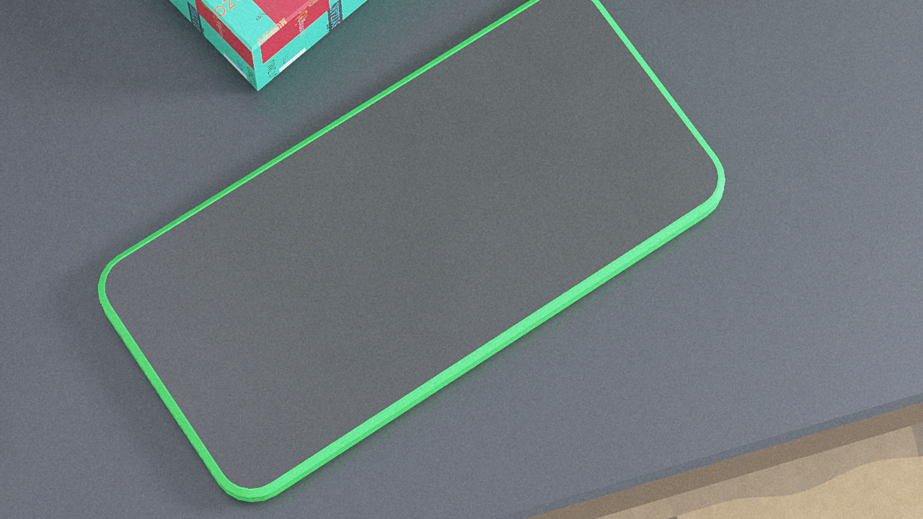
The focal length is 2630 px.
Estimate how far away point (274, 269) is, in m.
0.701
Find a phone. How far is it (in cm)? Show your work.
Position in the image: (408, 242)
Edges: (161, 398), (656, 77)
Size in pixels = sqrt((656 - 161)**2 + (398 - 77)**2) = 590 px
Physical size ~ 16.1 cm
Distance from the camera = focal length * physical size / size in pixels = 2630 * 16.1 / 590 = 71.8 cm
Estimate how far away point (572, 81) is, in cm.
71.9
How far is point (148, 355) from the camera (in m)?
0.693
